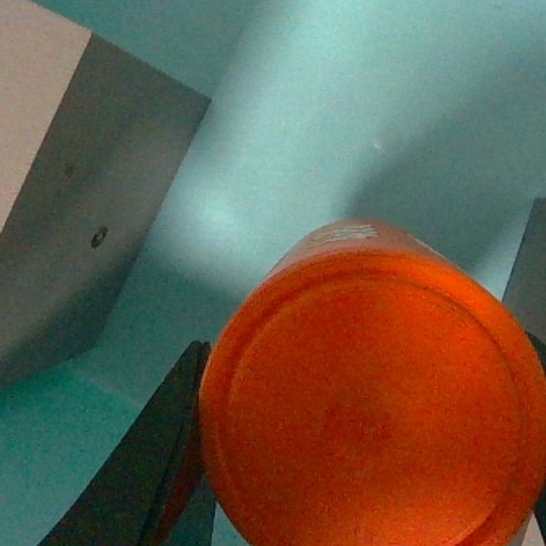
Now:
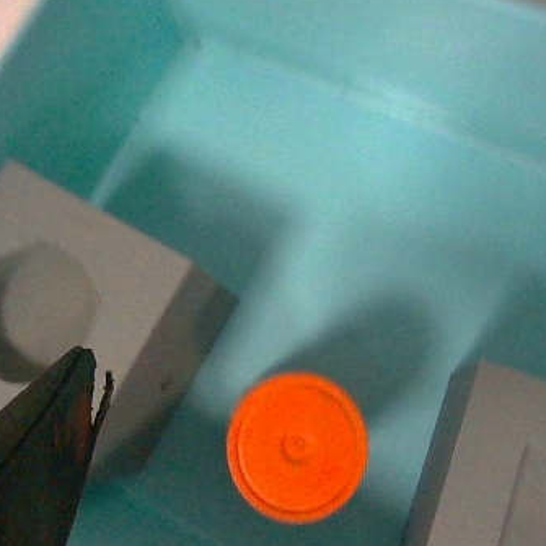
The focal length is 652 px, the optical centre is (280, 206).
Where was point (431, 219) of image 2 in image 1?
out of view
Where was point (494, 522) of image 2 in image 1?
out of view
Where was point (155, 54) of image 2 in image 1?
out of view
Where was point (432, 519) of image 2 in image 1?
hidden
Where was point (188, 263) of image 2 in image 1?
[89, 40]
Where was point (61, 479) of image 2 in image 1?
on the gripper
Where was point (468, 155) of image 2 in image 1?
out of view
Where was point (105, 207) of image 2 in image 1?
out of view
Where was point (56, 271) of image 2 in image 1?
out of view
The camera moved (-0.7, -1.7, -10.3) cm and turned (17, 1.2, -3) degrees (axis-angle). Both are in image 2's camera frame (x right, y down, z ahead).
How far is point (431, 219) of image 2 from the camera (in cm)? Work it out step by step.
Same point in image 1: out of view, so can't triangulate
Depth ≈ 31.1 cm
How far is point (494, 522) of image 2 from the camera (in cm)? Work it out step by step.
Same point in image 1: out of view, so can't triangulate
Depth ≈ 19.5 cm
